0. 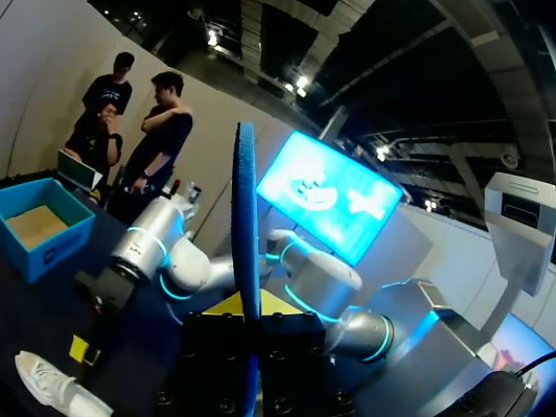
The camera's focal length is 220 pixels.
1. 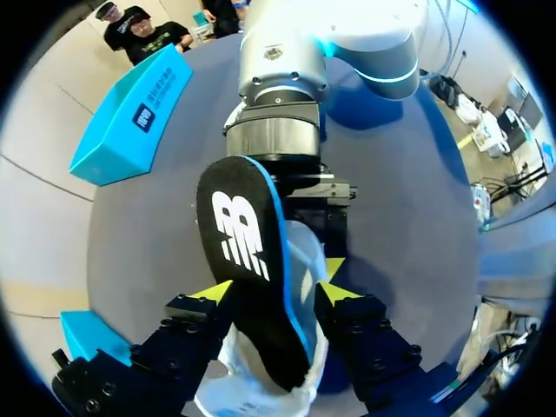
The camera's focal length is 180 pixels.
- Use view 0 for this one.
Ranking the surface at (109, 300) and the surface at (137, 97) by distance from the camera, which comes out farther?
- the surface at (137, 97)
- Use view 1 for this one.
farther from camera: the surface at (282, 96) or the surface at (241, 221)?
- the surface at (282, 96)
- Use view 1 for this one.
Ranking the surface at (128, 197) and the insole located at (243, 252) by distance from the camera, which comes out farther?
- the surface at (128, 197)
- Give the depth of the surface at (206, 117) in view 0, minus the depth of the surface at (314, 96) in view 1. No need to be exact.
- 2.0 metres
